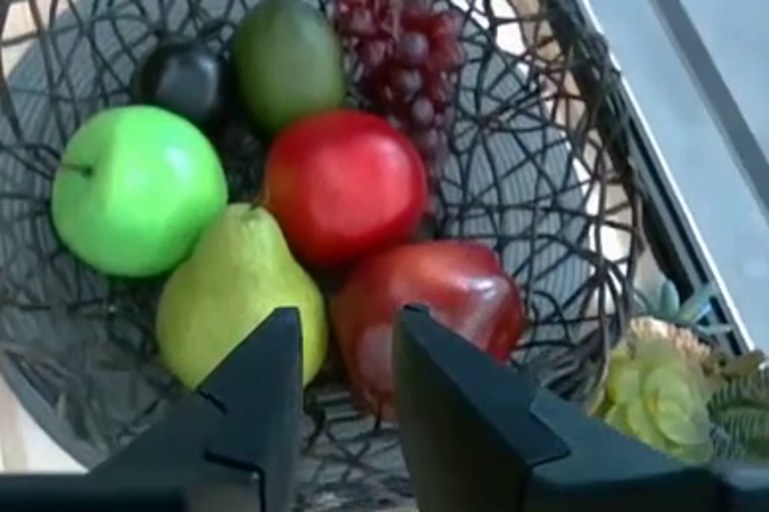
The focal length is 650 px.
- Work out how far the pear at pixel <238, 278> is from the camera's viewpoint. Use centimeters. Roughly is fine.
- 27 cm
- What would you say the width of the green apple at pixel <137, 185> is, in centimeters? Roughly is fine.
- 7 cm
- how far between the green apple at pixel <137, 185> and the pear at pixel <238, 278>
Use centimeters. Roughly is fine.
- 6 cm
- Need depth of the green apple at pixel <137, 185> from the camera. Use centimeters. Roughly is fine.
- 28 cm
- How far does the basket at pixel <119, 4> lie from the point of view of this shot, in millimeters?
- 353 mm
